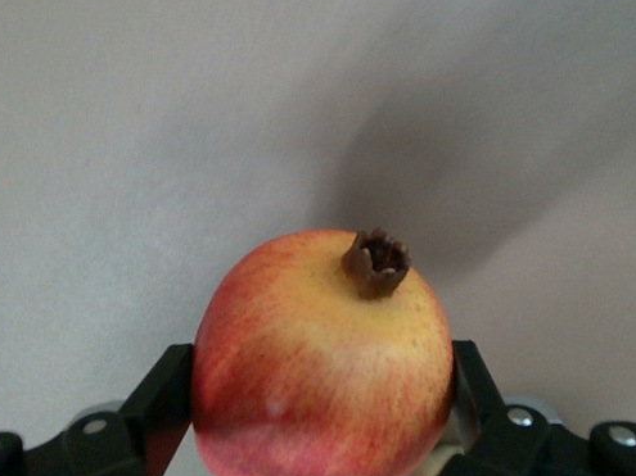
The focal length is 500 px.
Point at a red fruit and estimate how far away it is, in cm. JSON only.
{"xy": [321, 371], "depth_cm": 12.3}
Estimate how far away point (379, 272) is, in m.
0.133
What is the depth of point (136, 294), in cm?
23.0
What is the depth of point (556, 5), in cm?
18.1
